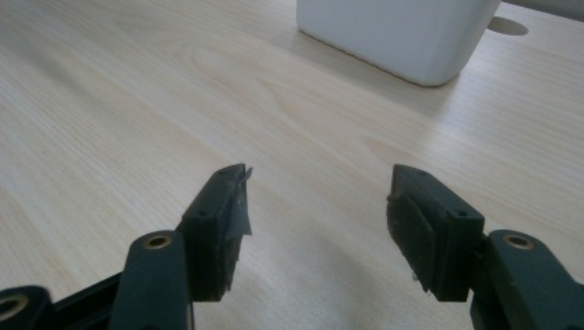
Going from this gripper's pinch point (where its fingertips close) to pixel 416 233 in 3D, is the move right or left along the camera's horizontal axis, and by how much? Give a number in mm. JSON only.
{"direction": "right", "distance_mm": 26}

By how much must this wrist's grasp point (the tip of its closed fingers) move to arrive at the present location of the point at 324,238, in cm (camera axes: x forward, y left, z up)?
(2.1, -0.6, -2.6)

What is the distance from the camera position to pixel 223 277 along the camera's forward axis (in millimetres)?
71

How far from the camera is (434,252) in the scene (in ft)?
0.241

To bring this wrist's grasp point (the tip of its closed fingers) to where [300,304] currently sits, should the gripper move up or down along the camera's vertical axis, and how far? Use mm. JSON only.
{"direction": "down", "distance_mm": 47}

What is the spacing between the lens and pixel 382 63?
228mm

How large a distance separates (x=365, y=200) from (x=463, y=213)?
0.079 m

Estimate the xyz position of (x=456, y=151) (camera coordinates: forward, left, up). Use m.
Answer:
(0.176, -0.098, 0.008)

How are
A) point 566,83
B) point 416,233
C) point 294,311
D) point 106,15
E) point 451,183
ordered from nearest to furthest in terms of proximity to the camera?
point 416,233 < point 294,311 < point 451,183 < point 566,83 < point 106,15

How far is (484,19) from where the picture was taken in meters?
0.193

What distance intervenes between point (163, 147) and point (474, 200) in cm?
16.7

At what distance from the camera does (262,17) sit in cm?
28.9

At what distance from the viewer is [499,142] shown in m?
0.185

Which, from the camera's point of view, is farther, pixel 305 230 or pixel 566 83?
pixel 566 83

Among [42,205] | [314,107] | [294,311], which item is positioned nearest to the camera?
[294,311]

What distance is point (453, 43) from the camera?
0.193 metres

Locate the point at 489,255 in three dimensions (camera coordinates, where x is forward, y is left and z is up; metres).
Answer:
(0.065, -0.043, -0.020)

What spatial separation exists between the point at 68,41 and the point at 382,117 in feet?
0.812

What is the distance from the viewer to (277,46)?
0.822ft

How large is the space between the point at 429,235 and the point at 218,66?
0.195 m

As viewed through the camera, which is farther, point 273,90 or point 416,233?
point 273,90

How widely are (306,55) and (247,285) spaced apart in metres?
0.188

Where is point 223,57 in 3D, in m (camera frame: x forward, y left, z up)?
(0.234, 0.053, 0.084)

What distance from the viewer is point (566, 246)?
0.451 feet

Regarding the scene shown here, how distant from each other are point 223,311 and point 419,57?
19.6 centimetres

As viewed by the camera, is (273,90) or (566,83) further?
(566,83)

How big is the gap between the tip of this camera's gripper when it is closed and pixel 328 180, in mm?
44
